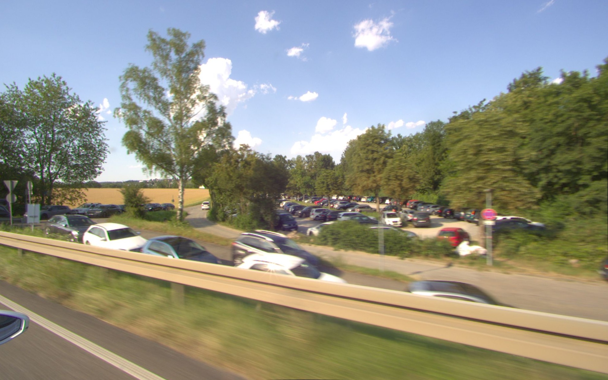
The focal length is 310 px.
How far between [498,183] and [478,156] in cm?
304

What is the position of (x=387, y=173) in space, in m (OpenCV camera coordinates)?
(9.13, -2.41, 34.26)

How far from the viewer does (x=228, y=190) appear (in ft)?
131

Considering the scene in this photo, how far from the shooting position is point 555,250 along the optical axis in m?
18.2

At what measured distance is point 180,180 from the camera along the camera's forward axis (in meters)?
26.4

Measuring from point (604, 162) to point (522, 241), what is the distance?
1159 centimetres

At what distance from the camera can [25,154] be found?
33391 mm

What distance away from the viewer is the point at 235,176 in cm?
3343

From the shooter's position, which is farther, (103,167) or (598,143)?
(103,167)

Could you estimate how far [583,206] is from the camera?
989 inches

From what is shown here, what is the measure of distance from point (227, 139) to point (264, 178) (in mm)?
7446

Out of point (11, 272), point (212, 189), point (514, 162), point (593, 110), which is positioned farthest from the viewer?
point (212, 189)

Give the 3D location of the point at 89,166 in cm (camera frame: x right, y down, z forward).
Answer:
(-2533, -339, 3670)

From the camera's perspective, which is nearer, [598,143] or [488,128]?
[488,128]

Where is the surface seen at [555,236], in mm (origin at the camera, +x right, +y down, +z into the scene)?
(15588, 2436, 19310)

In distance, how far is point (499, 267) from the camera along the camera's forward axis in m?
16.8

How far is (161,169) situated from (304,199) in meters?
52.8

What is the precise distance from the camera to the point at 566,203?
27.0 m

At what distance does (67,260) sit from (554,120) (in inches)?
1398

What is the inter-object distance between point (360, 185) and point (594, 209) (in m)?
23.8

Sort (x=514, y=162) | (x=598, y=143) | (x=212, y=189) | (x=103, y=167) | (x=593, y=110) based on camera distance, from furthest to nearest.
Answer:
(x=212, y=189), (x=103, y=167), (x=593, y=110), (x=598, y=143), (x=514, y=162)

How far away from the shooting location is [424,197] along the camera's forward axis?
61436 millimetres
